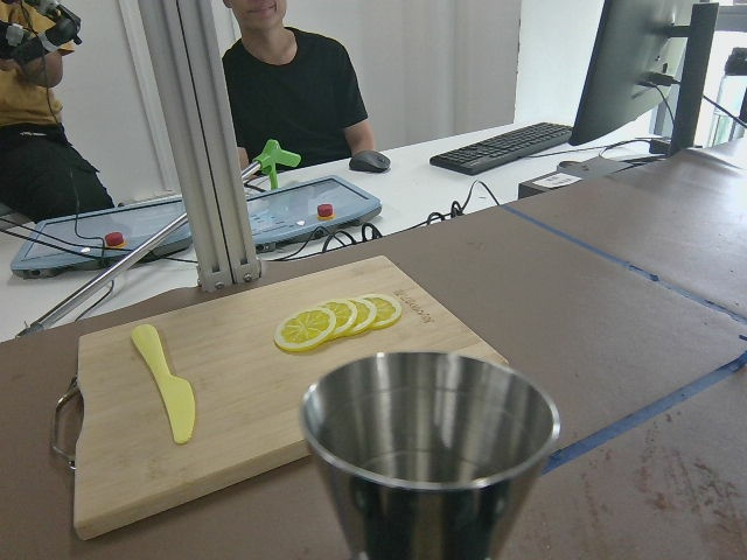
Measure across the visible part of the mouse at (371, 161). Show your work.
Actual span ~ 9.6 cm
Opposite edges: (350, 161), (390, 161)
Apparent span = 390 - 350 = 40 px
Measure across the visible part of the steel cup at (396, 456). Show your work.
Actual span ~ 5.2 cm
Opposite edges: (313, 456), (546, 456)
Apparent span = 546 - 313 = 233 px
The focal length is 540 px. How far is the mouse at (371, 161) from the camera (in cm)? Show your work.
Depth = focal length * actual span / apparent span = 540 * 9.6 / 40 = 129.6 cm
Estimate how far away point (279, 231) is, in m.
0.95
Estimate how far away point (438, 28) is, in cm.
239.1
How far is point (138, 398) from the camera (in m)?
0.44
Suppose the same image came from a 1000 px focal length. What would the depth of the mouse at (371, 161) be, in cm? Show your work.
Depth = focal length * actual span / apparent span = 1000 * 9.6 / 40 = 240.0 cm
